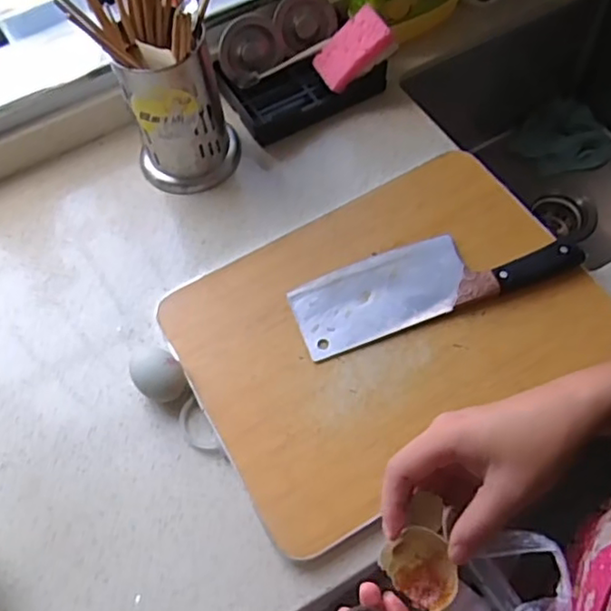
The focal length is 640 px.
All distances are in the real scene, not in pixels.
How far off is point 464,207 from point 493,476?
15.87 inches

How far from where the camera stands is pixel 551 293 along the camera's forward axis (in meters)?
0.631

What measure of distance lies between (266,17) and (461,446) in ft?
2.016

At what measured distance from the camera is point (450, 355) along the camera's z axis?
1.994 ft

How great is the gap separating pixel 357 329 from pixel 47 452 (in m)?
0.319

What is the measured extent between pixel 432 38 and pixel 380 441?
563 mm

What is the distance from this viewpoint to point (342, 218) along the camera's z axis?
2.291 ft

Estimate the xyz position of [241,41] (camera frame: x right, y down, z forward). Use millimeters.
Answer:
(-79, -326, 785)

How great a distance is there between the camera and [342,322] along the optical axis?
633mm

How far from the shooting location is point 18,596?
0.544m

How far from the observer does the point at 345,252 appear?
0.675 m

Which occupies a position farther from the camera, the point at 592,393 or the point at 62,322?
the point at 62,322

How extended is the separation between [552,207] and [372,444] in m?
0.610

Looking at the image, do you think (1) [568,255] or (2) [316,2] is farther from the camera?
(2) [316,2]

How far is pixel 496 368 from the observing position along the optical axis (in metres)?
0.593

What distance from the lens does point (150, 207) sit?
29.10 inches

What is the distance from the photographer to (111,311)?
2.216ft

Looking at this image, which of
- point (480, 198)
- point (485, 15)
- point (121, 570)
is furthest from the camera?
point (485, 15)

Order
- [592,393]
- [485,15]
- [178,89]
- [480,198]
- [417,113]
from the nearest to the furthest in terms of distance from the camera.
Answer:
1. [592,393]
2. [178,89]
3. [480,198]
4. [417,113]
5. [485,15]

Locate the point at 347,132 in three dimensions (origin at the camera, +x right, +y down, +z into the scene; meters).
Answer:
(0.052, -0.212, 0.781)

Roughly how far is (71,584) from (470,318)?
0.436 m

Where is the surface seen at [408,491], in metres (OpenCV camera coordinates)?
(0.061, 0.110, 0.376)

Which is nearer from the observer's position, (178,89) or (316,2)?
(178,89)
